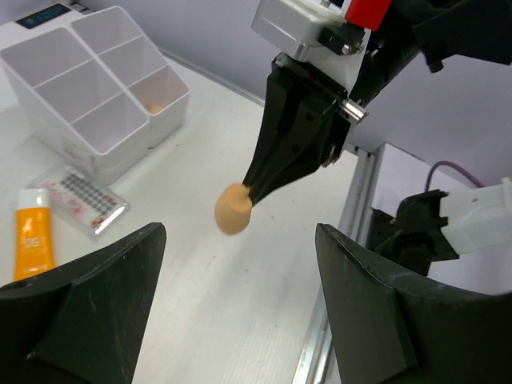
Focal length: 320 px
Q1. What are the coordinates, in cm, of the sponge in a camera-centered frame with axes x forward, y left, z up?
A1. (27.0, 1.4, -1.3)

